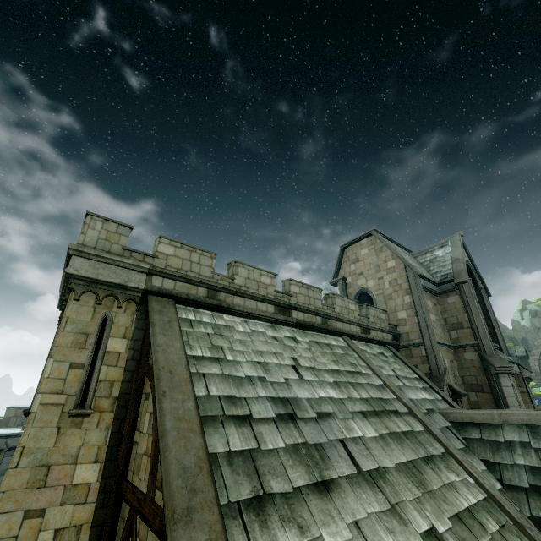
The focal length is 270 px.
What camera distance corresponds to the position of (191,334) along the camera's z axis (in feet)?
26.3

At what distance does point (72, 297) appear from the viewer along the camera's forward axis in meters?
7.39

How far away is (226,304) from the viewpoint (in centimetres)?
1000

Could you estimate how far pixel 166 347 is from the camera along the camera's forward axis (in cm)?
683

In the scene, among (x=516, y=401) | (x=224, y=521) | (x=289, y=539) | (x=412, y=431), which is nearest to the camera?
(x=224, y=521)

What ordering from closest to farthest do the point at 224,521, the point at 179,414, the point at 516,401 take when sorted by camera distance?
the point at 224,521
the point at 179,414
the point at 516,401

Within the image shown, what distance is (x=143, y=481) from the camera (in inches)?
217

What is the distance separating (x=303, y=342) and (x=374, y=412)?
11.4 feet

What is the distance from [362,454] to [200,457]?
4.50m

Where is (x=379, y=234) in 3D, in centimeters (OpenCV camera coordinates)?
(838, -275, 2070)

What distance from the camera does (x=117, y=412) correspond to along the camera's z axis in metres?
7.10

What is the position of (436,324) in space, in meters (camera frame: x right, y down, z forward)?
(10.32, 3.34, 16.81)

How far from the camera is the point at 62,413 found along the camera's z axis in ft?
21.2

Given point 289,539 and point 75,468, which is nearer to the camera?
point 289,539

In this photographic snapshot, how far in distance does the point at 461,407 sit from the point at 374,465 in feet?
33.2

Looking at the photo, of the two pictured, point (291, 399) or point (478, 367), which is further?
point (478, 367)

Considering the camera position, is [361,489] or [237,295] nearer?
[361,489]

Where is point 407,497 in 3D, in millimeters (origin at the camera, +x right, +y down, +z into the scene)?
(3297, 5447, 6492)

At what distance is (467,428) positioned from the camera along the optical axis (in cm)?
1052

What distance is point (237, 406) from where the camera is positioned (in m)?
6.43

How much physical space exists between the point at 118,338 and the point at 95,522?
4.08 meters

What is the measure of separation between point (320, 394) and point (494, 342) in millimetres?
16162

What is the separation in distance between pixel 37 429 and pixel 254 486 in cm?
512
